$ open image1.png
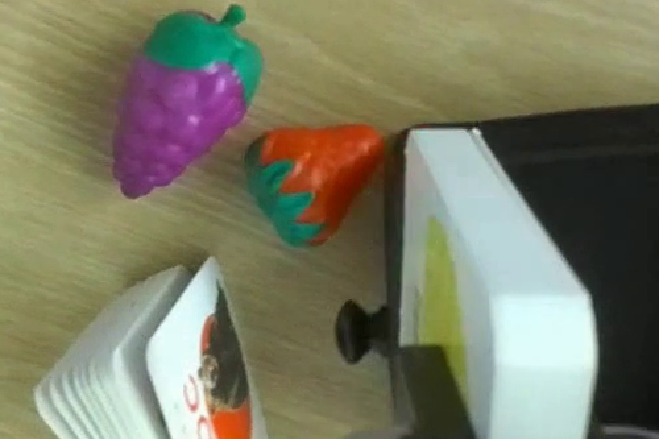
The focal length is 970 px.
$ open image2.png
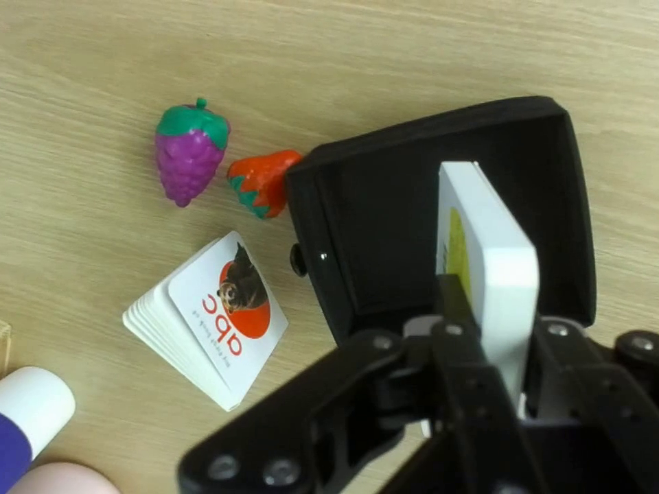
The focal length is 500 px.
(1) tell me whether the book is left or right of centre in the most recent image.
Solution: Left.
